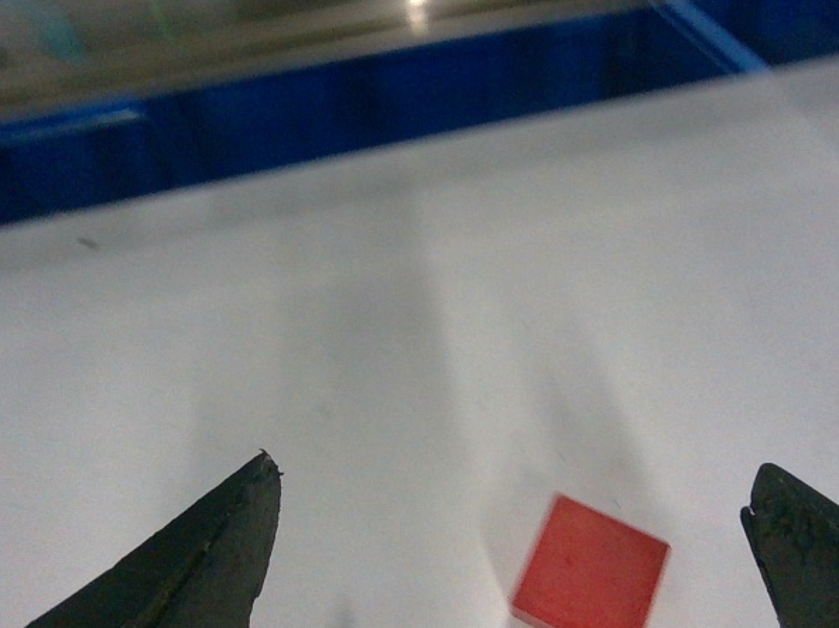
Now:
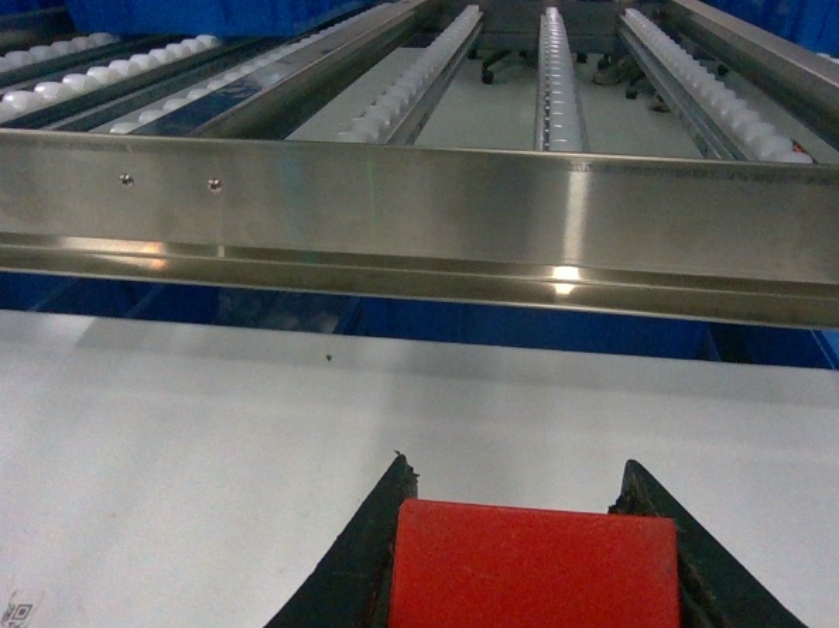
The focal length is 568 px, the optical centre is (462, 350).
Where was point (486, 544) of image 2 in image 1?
moved
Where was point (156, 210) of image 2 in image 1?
out of view
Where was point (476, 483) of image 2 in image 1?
[365, 389]
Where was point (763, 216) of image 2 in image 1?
out of view
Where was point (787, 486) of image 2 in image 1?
[756, 277]
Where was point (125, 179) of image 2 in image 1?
out of view
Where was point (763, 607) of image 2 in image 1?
on the gripper
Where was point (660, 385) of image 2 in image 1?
[572, 201]
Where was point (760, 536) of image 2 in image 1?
[742, 347]
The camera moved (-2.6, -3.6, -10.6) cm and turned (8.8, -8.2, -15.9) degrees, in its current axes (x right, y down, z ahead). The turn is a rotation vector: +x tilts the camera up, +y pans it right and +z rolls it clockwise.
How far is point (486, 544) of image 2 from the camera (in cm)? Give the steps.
In image 1: it moved, so can't triangulate
Estimated depth ≈ 6.9 cm
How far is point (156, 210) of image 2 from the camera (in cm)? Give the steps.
In image 1: out of view, so can't triangulate
Estimated depth ≈ 34.9 cm
